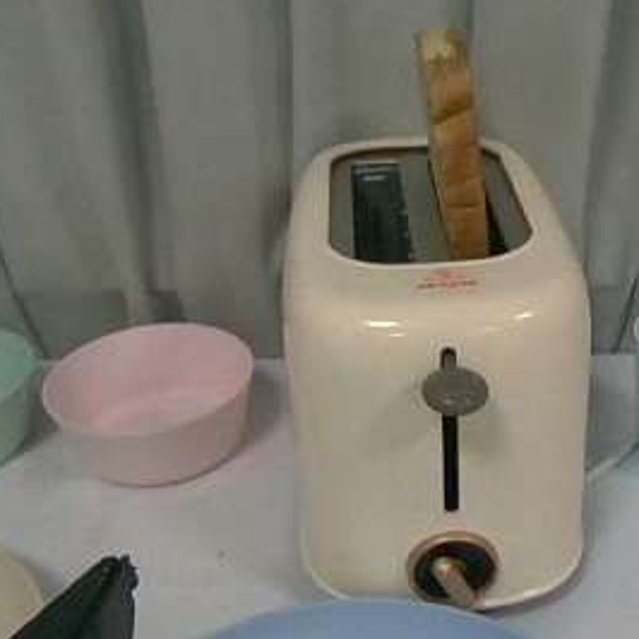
- The toaster — how wide is it in reality?
(A) 81 centimeters
(B) 23 centimeters
(C) 43 centimeters
(D) 12 centimeters
- (D) 12 centimeters
- real length of the toaster?
(A) 10 centimeters
(B) 6 centimeters
(C) 19 centimeters
- (C) 19 centimeters
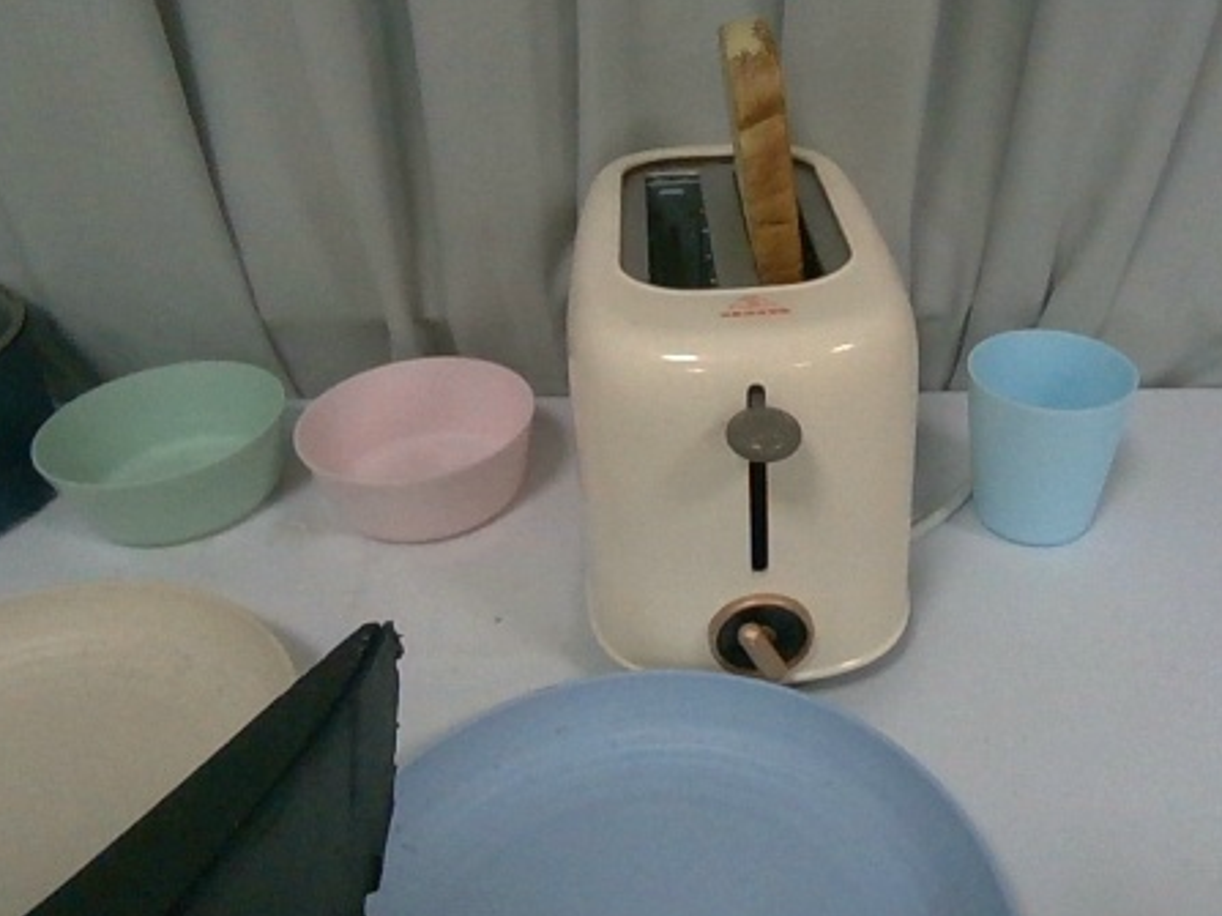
- The blue cup — how wide is it in reality?
(A) 4 centimeters
(B) 6 centimeters
(C) 11 centimeters
- (B) 6 centimeters
